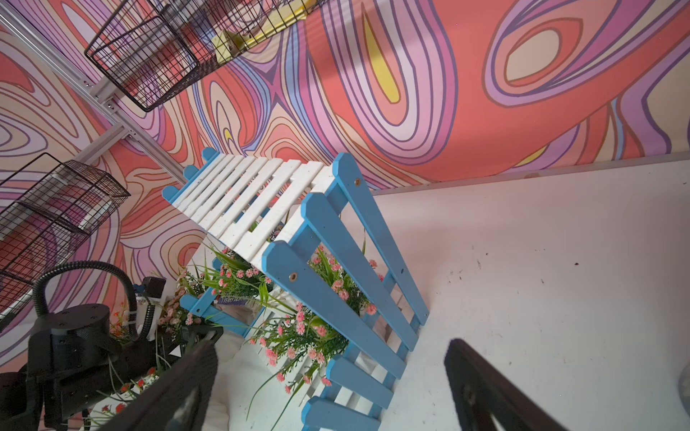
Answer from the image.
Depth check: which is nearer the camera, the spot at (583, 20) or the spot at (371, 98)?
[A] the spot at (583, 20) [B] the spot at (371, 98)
[A] the spot at (583, 20)
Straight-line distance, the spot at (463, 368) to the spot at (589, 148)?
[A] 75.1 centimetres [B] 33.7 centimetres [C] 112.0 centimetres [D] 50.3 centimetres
[D] 50.3 centimetres
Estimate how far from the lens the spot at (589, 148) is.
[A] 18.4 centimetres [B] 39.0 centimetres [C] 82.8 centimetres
[B] 39.0 centimetres
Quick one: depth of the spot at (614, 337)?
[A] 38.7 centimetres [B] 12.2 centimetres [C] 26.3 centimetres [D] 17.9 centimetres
[C] 26.3 centimetres
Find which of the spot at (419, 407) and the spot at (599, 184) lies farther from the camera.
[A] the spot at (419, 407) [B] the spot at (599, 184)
[B] the spot at (599, 184)
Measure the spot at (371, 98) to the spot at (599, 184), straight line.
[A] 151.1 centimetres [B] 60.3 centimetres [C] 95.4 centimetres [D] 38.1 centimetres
[D] 38.1 centimetres
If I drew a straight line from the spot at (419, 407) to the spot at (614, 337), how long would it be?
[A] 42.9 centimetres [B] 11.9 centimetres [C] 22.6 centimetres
[C] 22.6 centimetres
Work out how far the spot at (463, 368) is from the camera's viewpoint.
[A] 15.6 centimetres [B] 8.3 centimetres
[B] 8.3 centimetres
